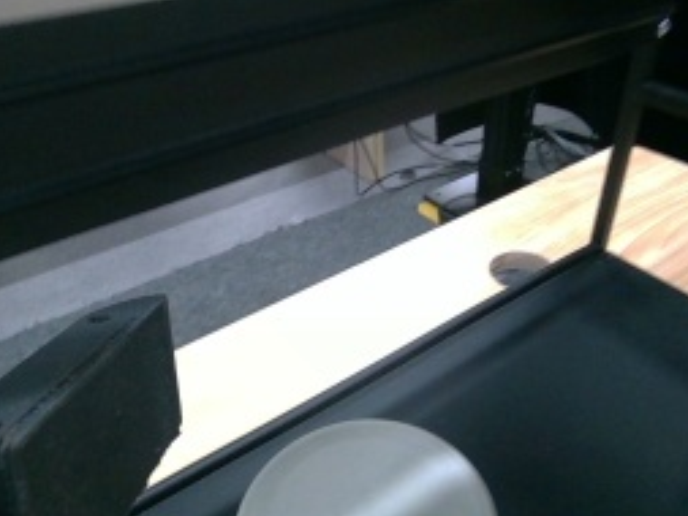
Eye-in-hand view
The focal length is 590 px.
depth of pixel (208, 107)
19.9 cm

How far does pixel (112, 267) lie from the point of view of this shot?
164.2 cm

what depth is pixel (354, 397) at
32.8 cm

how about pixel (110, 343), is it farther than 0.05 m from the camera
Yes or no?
Yes

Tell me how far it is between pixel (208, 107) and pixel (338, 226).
157.1 cm

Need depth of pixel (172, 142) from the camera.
19.8 cm

